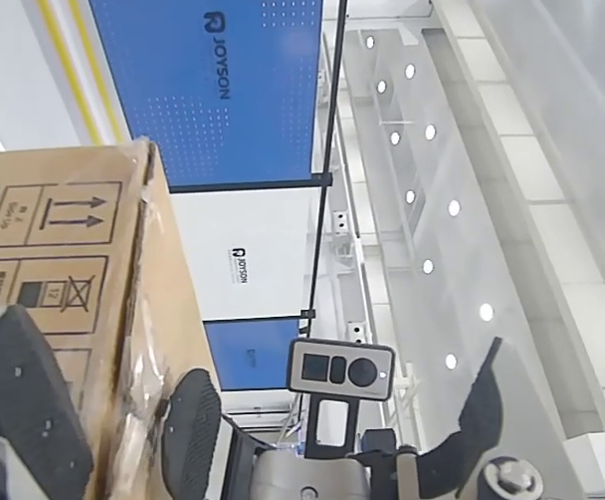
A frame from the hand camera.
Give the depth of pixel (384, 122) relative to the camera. It's about 10799 millimeters away.
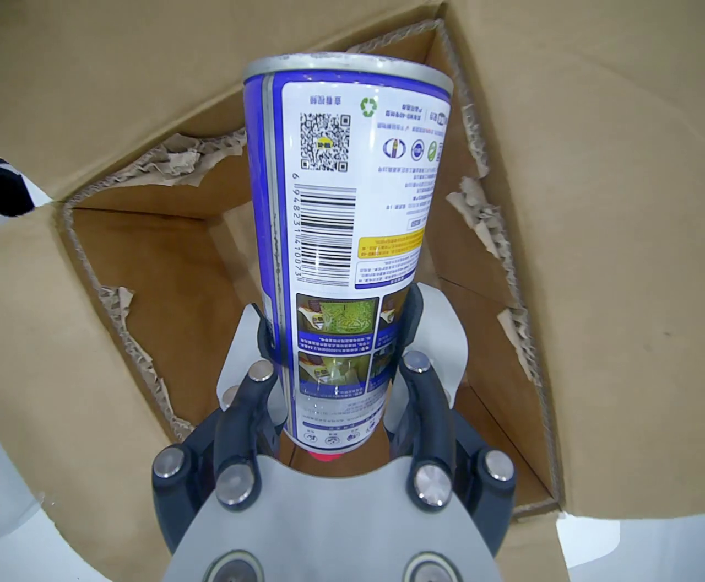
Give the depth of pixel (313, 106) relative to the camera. It's about 63 millimeters away.
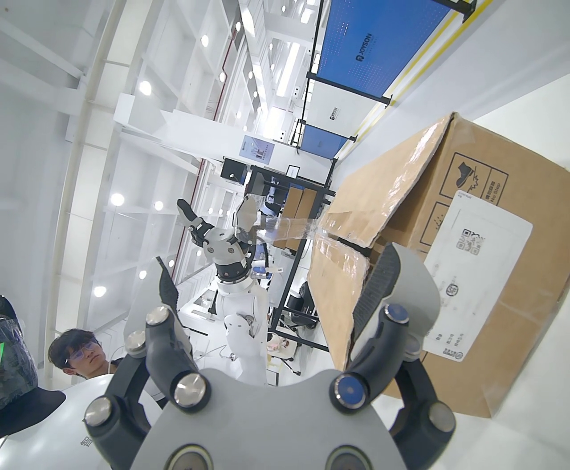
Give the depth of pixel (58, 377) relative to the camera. It's about 2910 millimeters away.
